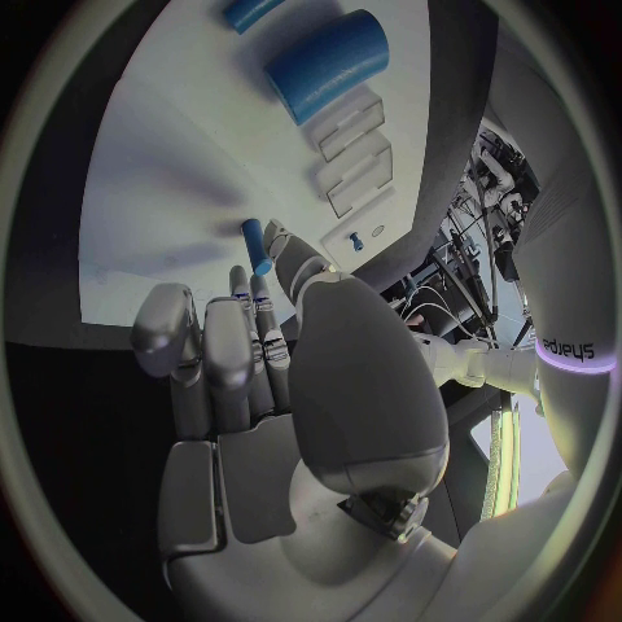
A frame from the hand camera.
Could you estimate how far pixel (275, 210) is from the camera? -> Approx. 149 mm
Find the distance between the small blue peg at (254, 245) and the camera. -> Approx. 129 mm
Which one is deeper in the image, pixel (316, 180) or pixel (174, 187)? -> Pixel (316, 180)
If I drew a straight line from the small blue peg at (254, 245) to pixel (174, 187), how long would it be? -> Approx. 70 mm
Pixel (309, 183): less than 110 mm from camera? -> No
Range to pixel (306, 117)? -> Approx. 69 mm
